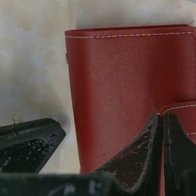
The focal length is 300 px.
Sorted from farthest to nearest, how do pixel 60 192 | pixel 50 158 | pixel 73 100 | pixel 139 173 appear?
pixel 50 158 → pixel 73 100 → pixel 139 173 → pixel 60 192

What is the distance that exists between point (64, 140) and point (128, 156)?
12.1cm

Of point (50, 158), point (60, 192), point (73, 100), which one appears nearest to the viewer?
point (60, 192)

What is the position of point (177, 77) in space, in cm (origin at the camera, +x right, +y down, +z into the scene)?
(4.4, -1.1, 15.8)

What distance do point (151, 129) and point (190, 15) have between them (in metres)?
0.082

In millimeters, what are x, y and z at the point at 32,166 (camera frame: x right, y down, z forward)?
(-36, 40, 190)

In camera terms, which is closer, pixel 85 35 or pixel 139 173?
pixel 139 173

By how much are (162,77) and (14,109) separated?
0.104m

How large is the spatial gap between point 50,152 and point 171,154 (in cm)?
11.9

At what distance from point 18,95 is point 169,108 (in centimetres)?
10.2

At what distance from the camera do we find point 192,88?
158 mm

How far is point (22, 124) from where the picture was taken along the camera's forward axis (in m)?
0.189

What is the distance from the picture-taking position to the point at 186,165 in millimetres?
80

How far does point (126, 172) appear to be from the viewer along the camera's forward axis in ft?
0.258

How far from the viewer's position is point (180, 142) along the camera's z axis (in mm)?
100

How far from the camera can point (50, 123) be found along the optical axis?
7.69 inches

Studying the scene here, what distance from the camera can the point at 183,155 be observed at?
0.088 meters

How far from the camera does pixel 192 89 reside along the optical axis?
158mm

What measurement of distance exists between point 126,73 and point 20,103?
0.080 m

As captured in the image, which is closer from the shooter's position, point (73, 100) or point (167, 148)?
point (167, 148)

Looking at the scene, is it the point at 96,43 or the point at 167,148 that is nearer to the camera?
the point at 167,148

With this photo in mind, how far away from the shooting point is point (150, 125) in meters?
0.122

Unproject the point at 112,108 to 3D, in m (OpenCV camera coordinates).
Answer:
(0.009, 0.006, 0.173)
